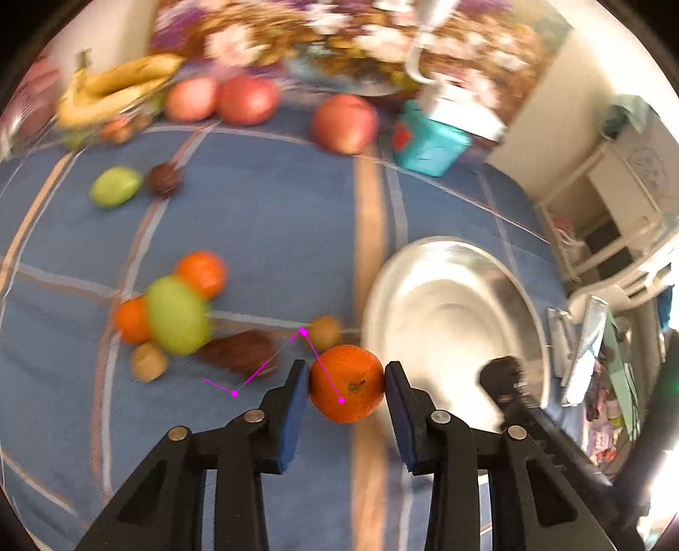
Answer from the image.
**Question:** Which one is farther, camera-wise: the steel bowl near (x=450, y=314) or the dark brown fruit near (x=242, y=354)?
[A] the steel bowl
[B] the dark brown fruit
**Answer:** A

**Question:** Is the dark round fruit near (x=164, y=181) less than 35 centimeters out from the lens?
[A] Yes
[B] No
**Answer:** A

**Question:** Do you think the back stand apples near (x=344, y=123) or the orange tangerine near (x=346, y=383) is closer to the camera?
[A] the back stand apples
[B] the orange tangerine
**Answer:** B

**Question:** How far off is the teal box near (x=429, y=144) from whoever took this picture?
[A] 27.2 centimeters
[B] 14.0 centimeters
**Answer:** A

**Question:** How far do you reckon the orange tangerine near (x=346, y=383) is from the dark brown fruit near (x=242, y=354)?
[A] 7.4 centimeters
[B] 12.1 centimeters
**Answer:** A

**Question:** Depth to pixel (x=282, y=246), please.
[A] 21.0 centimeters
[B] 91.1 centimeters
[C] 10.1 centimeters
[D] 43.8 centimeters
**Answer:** A

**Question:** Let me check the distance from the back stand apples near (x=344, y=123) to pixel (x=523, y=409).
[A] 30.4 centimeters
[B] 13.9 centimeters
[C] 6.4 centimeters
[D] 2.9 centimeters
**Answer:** A

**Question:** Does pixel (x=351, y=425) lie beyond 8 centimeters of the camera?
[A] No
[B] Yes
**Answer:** B

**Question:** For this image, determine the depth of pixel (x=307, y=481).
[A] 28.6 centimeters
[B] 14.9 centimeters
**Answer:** B

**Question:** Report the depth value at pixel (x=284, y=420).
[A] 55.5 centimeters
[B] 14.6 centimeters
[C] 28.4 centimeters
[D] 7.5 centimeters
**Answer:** D

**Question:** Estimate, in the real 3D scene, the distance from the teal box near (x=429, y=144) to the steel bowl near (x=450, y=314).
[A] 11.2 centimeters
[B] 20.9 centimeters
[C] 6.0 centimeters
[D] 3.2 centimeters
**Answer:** B

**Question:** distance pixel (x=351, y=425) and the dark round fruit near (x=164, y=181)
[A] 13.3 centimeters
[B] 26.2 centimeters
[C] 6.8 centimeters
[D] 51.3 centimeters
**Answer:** B

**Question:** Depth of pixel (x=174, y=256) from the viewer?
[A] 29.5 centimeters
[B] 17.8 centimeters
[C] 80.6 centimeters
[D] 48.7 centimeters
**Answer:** B

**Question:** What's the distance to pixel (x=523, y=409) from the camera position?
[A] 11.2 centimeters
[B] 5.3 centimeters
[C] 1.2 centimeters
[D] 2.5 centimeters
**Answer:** A

